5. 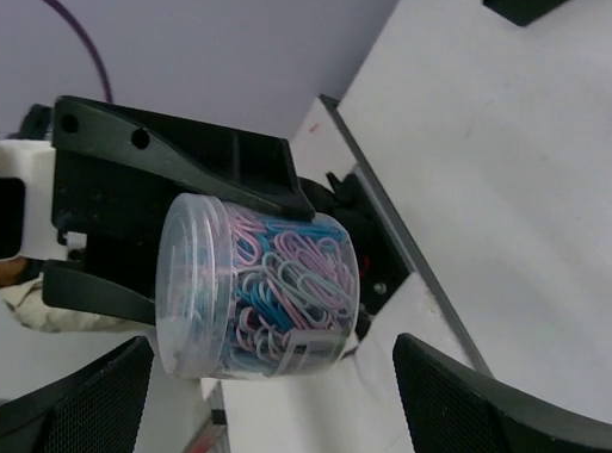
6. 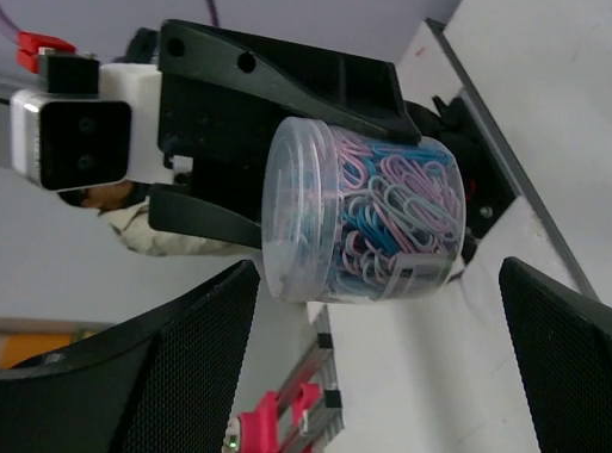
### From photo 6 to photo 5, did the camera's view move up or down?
up

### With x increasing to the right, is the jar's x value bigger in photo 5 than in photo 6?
no

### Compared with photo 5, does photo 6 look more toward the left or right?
left

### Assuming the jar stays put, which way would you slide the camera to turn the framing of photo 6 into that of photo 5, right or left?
right

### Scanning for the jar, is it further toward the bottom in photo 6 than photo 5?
no

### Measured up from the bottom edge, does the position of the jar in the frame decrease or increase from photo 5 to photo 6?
increase

